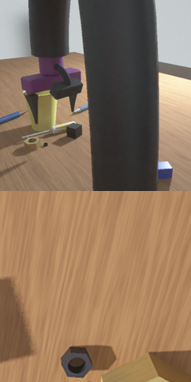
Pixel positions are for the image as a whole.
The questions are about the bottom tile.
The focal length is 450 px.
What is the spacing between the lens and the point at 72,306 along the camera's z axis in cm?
15.3

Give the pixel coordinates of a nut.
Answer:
(79, 369)

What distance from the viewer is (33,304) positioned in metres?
0.152

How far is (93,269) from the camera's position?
0.491ft

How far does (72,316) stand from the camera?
15.4cm

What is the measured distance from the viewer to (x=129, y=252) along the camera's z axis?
0.149 metres

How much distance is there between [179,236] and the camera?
149 mm
